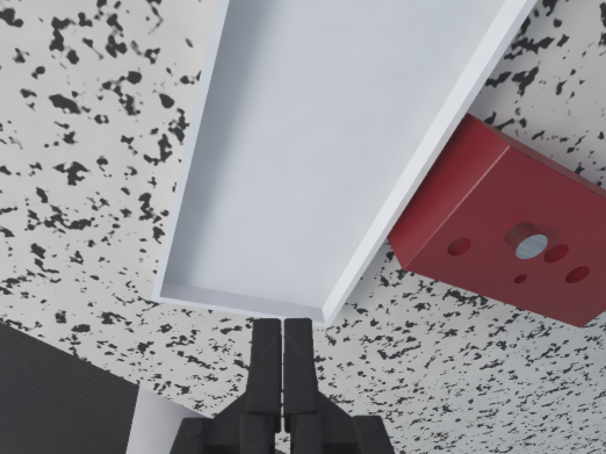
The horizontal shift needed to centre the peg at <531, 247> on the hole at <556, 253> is 2.9 cm.
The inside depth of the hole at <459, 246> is 0.3 cm.
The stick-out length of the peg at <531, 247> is 0.9 cm.
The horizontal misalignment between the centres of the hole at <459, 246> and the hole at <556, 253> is 5.3 cm.
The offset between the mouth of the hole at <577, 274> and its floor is 0.5 cm.
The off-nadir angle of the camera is 37 degrees.
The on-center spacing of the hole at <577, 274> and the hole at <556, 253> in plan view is 2.6 cm.
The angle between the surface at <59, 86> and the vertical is 90 degrees.
